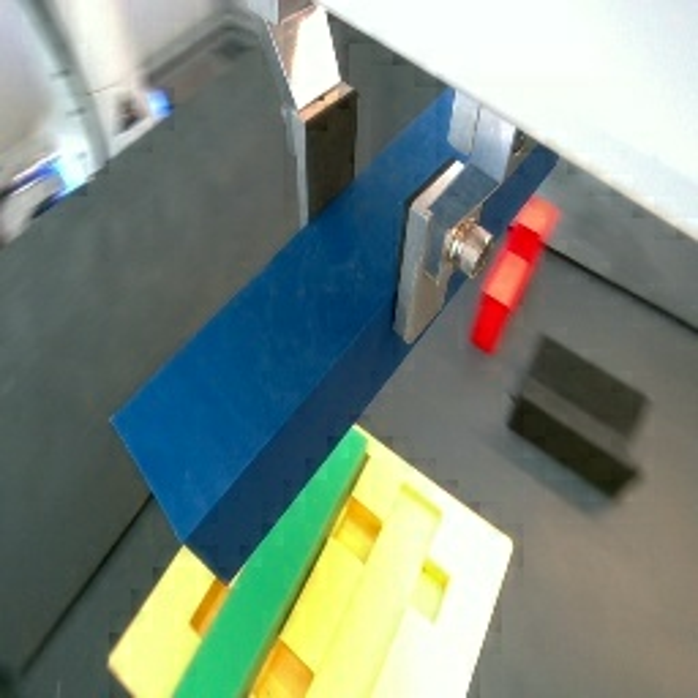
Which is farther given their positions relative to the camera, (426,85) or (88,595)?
(426,85)

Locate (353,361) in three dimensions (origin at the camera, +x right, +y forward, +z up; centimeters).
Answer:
(0.4, 14.4, -0.2)

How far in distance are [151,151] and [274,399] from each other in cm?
38.2

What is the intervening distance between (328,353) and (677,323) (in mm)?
585

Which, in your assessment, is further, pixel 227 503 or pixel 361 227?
pixel 361 227

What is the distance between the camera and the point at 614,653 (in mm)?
365

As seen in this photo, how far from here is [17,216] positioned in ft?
1.805

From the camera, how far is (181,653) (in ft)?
1.031

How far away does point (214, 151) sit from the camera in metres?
0.473

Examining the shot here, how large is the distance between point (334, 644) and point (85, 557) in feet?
0.763

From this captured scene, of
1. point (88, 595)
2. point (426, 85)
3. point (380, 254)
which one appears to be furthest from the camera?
point (426, 85)

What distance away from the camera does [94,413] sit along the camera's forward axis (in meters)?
0.388

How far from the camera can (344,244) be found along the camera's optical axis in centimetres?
15.8

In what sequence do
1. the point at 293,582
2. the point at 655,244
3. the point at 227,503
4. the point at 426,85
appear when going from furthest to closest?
1. the point at 426,85
2. the point at 655,244
3. the point at 293,582
4. the point at 227,503

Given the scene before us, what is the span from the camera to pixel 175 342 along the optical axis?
438mm

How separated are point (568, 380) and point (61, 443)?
508 millimetres

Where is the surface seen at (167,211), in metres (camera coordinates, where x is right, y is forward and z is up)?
(-0.178, 0.437, 0.109)

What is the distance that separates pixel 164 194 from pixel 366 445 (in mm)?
281

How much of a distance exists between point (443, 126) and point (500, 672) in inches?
13.31

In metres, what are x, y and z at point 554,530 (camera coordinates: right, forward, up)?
(0.209, 0.413, -0.130)

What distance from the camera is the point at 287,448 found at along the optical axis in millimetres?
134

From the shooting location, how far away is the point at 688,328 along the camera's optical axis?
20.83 inches

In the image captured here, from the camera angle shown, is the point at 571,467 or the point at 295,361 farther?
the point at 571,467
